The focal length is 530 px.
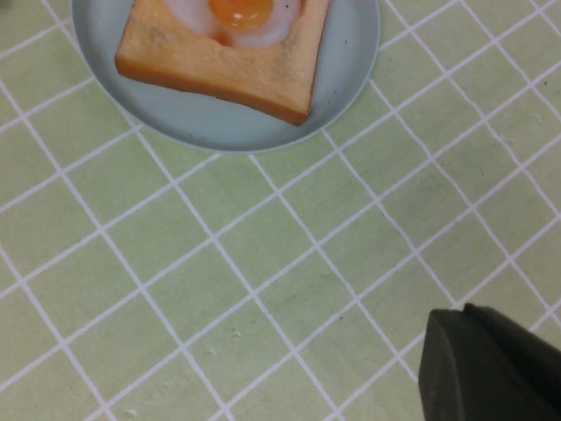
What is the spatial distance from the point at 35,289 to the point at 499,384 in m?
0.256

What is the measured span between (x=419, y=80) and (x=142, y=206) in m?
0.209

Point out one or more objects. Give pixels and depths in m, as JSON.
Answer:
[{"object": "plate", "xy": [206, 123], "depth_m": 0.325}]

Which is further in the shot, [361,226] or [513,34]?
[513,34]

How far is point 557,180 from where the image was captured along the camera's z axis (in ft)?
1.219

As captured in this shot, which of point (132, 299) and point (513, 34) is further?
point (513, 34)

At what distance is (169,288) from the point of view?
297 mm

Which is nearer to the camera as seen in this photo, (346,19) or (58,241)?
(58,241)

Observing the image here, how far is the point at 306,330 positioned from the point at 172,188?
0.378 ft

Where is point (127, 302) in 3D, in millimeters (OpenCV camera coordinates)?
(-85, 51, 290)

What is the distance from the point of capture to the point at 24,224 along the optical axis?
29.1cm

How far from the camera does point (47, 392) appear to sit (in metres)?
0.269

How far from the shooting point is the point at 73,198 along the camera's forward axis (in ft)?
0.985

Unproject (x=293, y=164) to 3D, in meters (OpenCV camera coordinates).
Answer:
(0.008, -0.029, 0.335)

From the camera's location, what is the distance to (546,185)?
0.369 meters

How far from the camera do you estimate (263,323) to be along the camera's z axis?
0.990 feet

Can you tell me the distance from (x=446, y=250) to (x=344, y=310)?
0.259 ft

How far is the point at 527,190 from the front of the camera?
0.364 m
